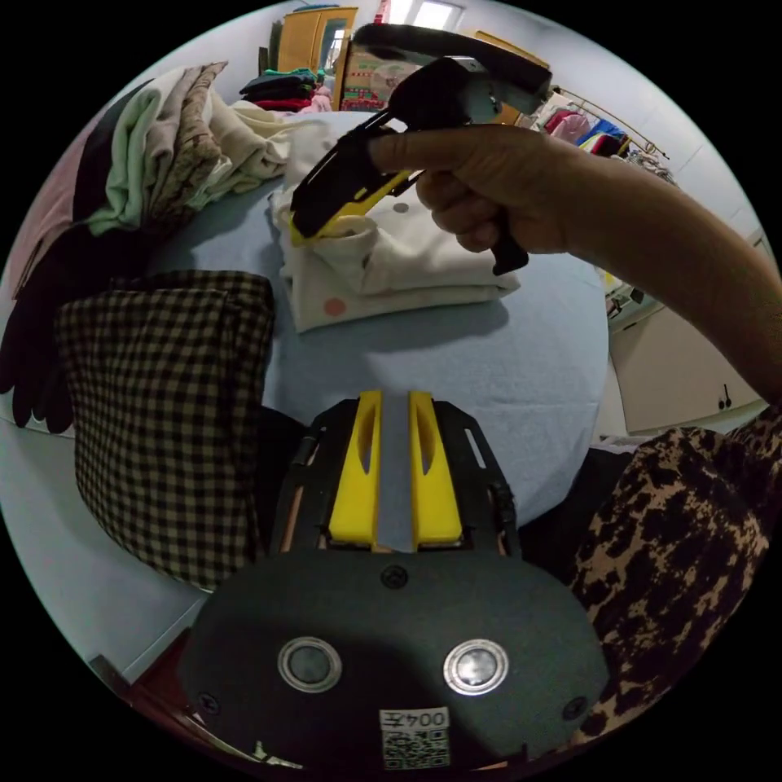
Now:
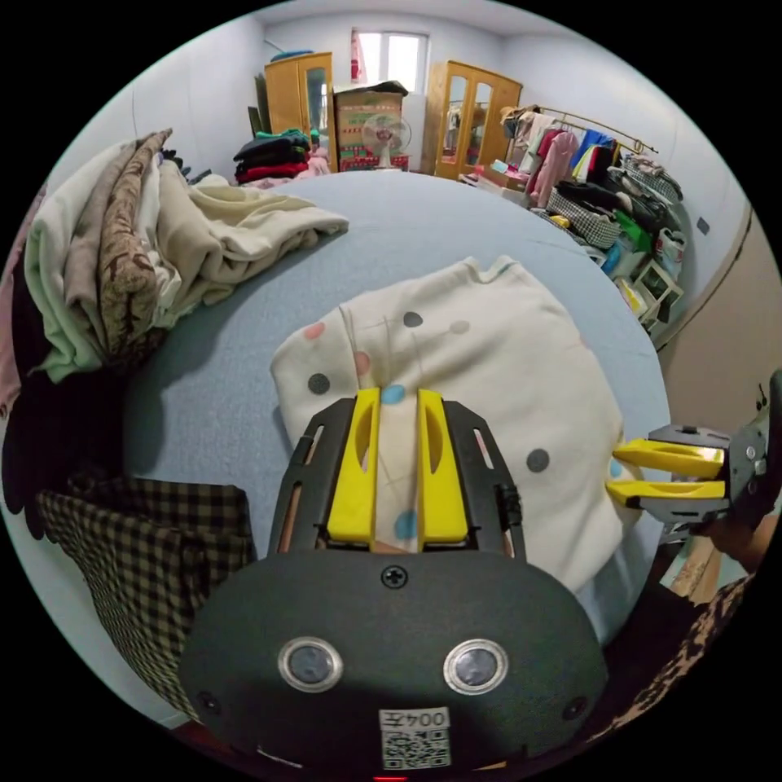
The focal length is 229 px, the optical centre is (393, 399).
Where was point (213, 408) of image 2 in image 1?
[244, 251]
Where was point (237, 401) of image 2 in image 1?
[267, 245]
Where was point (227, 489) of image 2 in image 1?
[264, 279]
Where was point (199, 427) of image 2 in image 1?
[231, 263]
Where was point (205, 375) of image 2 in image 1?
[237, 233]
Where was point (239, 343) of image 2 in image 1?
[267, 215]
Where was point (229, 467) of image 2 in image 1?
hidden
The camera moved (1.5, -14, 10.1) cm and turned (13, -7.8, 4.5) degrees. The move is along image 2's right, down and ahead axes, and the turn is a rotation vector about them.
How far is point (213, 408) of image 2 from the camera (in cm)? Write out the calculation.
In image 1: (244, 251)
Lens distortion: too large to triangulate
Estimated depth ≈ 21.0 cm
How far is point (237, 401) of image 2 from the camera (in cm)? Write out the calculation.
In image 1: (267, 245)
Lens distortion: too large to triangulate
Estimated depth ≈ 21.5 cm
